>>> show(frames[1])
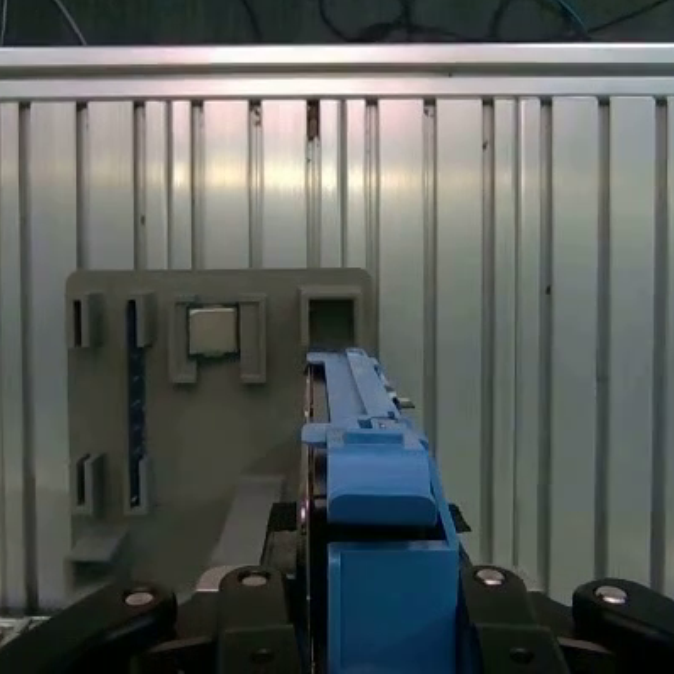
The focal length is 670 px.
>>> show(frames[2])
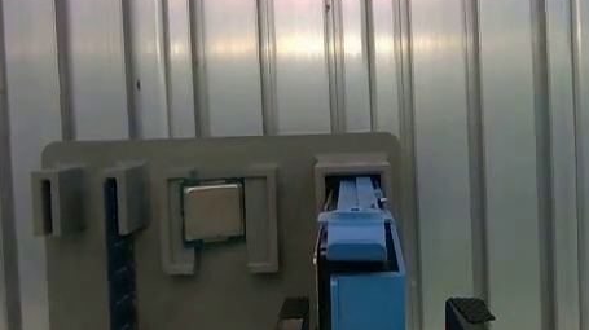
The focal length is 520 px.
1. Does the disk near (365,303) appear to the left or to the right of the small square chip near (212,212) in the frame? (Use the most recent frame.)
Right
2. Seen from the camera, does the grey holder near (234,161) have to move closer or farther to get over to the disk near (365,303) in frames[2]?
Closer
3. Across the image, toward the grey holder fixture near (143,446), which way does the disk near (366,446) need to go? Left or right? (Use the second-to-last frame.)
Left
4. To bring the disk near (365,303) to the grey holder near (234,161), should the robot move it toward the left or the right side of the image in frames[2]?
Left
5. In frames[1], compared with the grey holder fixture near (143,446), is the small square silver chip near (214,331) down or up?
Up
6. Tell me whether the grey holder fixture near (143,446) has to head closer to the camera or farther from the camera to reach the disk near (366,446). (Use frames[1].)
Closer
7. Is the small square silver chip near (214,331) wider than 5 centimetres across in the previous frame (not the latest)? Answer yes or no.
No
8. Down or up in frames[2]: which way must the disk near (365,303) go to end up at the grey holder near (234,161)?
Up
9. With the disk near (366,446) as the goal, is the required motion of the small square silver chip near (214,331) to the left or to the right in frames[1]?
Right
